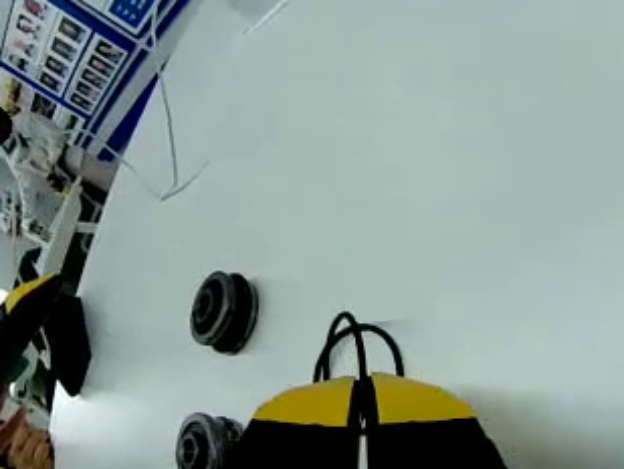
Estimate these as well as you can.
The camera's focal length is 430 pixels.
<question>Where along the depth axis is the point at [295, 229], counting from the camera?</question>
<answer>21.9cm</answer>
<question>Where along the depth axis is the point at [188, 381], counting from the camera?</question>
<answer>24.9cm</answer>
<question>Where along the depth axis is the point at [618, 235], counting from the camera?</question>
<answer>9.5cm</answer>
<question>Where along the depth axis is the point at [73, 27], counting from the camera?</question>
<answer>237.2cm</answer>
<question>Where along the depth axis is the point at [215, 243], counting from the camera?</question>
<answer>29.3cm</answer>
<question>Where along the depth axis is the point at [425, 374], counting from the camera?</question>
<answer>13.0cm</answer>
